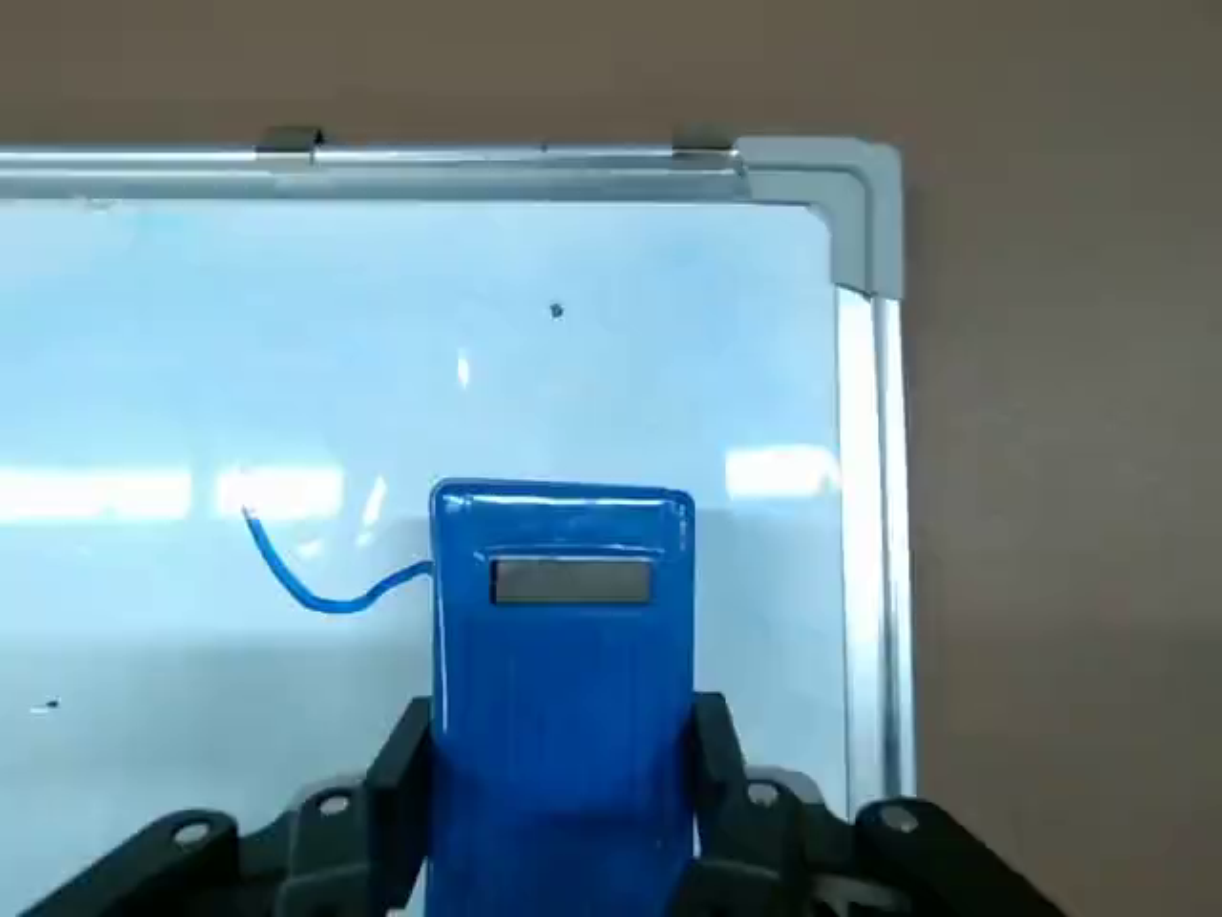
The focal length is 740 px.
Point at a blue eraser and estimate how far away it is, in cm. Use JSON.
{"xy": [562, 593], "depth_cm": 13.6}
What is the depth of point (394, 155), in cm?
20.6
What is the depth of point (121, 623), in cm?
19.4
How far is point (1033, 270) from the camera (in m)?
0.21
